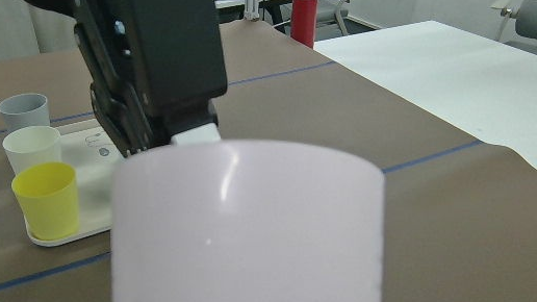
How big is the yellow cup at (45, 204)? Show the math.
Real size ≈ 9.6 cm
Edge pixels: (41, 164), (50, 238)
Size in the image = sqrt((50 - 41)^2 + (238 - 164)^2) = 75 px
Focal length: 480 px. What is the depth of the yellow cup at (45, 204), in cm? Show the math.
Depth = focal length * real size / size in the image = 480 * 9.6 / 75 = 61.4 cm
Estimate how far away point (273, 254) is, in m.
0.14
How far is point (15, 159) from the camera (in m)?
0.67
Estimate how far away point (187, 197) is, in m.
0.14
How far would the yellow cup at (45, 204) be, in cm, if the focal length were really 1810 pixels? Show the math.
Depth = focal length * real size / size in the image = 1810 * 9.6 / 75 = 231.7 cm
